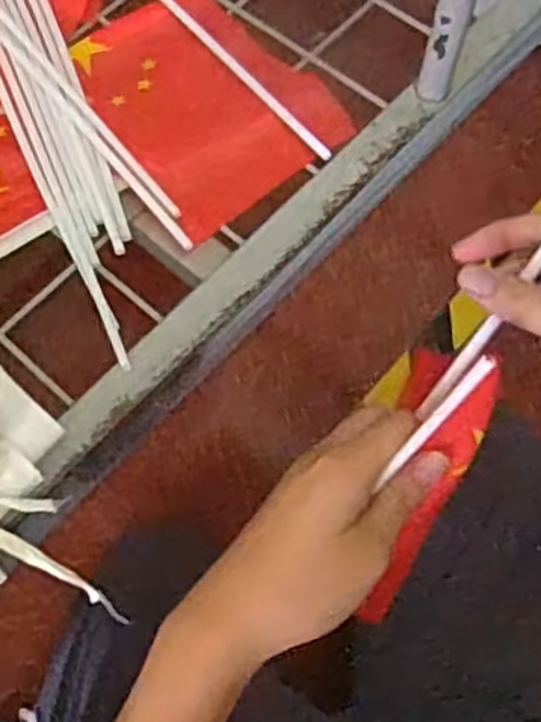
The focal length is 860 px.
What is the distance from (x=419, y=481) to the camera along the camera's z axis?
0.372m

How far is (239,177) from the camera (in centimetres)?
49.0

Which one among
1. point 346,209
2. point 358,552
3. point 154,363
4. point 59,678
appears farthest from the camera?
point 59,678

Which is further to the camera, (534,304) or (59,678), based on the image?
(59,678)

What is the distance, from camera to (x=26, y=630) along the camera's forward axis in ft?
2.582

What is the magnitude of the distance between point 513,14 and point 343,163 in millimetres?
154

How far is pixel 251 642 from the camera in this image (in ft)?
1.105

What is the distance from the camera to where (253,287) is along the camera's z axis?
46.3cm

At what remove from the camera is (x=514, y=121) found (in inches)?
43.47

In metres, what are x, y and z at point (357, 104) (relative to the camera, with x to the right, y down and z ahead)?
(0.052, -0.156, 0.520)

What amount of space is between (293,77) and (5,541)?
1.049ft

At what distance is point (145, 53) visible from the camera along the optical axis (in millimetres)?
526

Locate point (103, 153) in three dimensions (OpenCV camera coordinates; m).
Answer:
(-0.097, -0.120, 0.487)

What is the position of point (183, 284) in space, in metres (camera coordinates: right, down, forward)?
(-0.048, -0.042, 0.472)

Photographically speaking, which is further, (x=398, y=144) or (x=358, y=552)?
(x=398, y=144)

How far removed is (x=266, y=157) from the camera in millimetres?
496

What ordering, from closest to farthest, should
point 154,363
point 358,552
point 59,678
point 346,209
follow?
point 358,552 < point 154,363 < point 346,209 < point 59,678

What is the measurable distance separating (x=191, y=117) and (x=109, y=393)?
17.7 cm

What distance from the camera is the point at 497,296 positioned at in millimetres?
361

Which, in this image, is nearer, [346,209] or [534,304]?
[534,304]

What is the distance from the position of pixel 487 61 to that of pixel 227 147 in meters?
0.178

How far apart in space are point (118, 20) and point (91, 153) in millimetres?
112

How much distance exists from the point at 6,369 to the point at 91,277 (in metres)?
0.067
